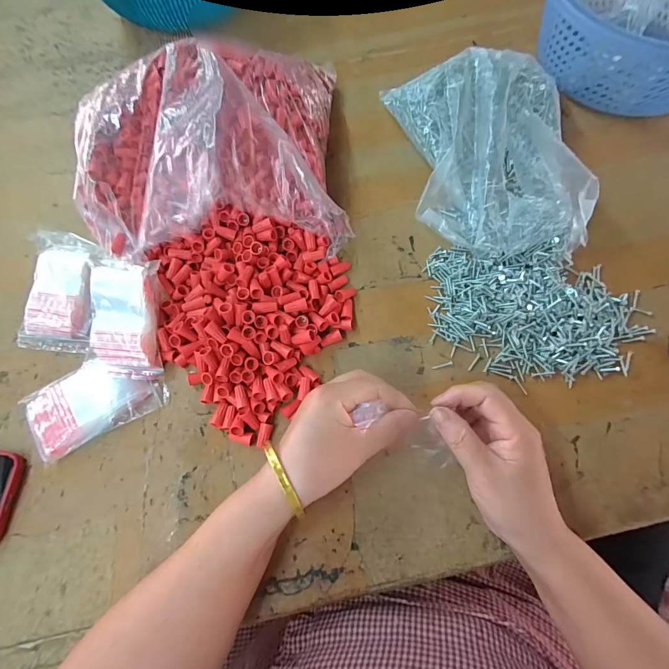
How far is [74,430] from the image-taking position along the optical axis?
0.340 m

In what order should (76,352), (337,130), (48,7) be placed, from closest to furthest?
(76,352), (337,130), (48,7)

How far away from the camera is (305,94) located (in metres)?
0.416

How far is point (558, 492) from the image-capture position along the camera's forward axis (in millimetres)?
322

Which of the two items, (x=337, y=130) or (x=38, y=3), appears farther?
(x=38, y=3)

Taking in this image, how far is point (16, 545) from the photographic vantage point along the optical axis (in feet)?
1.053

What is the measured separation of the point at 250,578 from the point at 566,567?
22.0 centimetres

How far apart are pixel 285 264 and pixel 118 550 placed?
0.962ft

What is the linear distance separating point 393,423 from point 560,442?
0.548ft

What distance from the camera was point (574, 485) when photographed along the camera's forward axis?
1.058ft

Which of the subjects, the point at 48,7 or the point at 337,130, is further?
the point at 48,7

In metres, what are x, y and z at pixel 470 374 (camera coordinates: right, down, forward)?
(0.130, 0.039, 0.362)

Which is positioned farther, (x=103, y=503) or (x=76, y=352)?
(x=76, y=352)

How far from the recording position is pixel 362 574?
0.305m

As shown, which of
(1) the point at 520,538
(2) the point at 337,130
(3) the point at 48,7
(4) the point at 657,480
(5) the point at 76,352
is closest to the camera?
(1) the point at 520,538

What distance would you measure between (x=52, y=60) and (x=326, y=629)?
77.7cm

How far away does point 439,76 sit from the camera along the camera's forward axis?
1.371 ft

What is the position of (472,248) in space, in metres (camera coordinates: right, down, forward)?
(0.144, -0.090, 0.393)

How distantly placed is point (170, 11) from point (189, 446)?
70.5 cm

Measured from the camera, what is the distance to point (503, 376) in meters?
0.358

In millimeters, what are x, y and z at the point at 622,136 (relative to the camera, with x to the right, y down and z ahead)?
(354, -244, 462)

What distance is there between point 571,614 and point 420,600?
114 mm

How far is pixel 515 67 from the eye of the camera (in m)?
0.408
